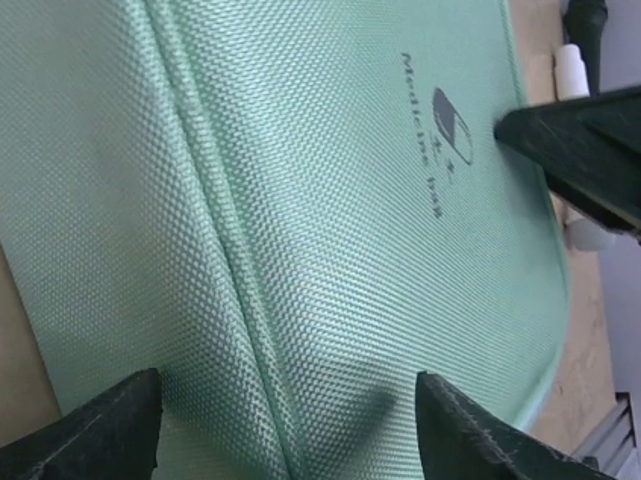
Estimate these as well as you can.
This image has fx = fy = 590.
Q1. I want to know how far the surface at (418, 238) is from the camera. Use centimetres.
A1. approx. 17.9 centimetres

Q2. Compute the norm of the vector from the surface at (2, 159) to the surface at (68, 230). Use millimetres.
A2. approx. 29 millimetres

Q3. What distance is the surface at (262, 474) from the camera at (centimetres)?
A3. approx. 13.0 centimetres

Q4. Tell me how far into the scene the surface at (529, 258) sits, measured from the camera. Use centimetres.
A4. approx. 26.2 centimetres

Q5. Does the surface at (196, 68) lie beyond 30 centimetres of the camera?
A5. no

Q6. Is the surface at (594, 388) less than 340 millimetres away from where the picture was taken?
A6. no

